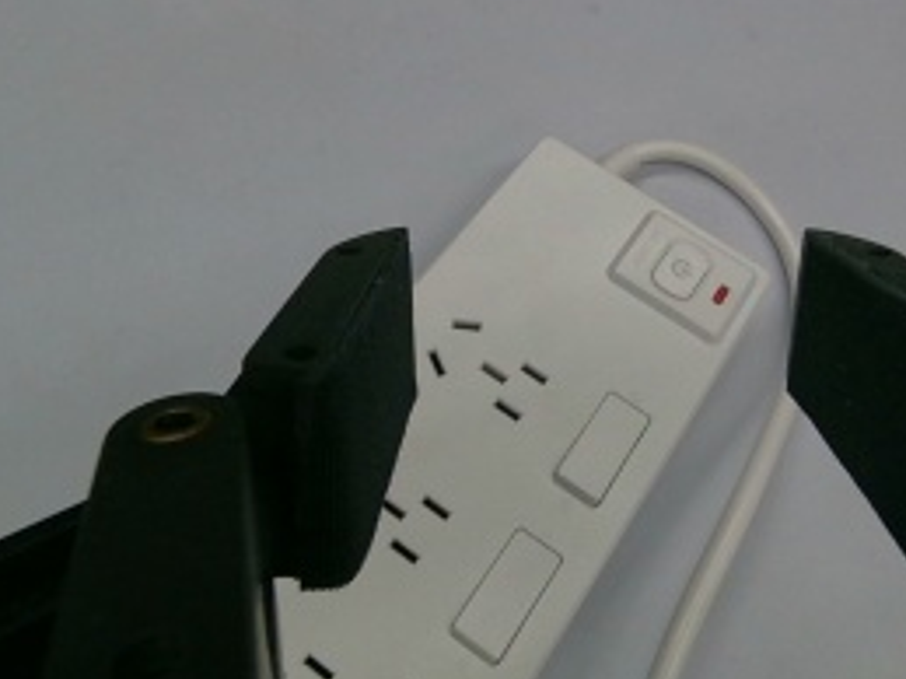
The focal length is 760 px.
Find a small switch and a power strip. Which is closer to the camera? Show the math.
Small switch: at (505, 600), depth: about 18.5 cm
Power strip: at (585, 302), depth: about 22.2 cm
Depths: 18.5 < 22.2
Closer: small switch
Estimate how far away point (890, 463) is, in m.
0.088
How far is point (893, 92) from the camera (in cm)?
30.2
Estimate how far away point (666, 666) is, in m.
0.178
